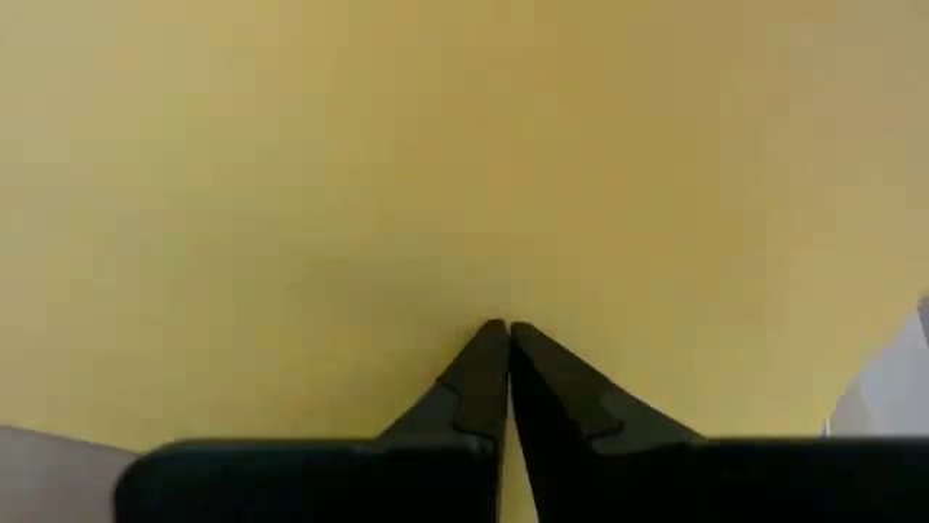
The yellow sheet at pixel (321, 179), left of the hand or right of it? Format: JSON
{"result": "left"}

